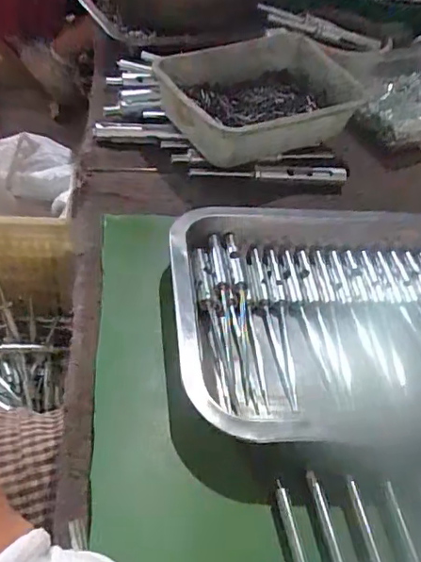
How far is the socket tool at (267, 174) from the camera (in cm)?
49.1
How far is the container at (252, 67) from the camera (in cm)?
51.8
